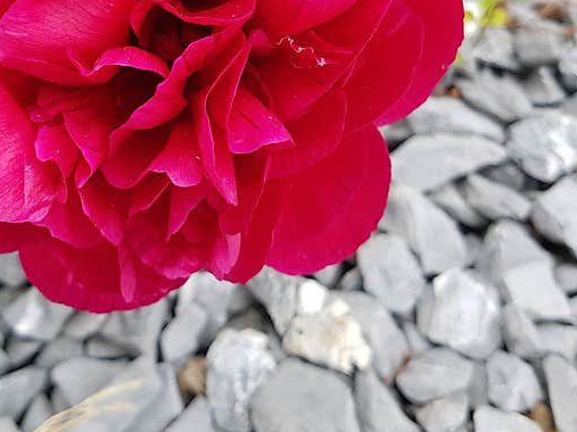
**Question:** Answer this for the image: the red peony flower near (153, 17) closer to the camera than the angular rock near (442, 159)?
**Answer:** yes

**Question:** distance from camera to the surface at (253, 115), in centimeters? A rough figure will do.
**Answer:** approximately 29 centimeters

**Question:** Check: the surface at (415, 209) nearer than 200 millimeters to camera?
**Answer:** no

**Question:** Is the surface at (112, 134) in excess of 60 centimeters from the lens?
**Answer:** no

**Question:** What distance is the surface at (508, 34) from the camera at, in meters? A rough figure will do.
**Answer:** approximately 0.54 meters

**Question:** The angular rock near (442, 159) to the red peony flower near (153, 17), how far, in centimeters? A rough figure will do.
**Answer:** approximately 23 centimeters

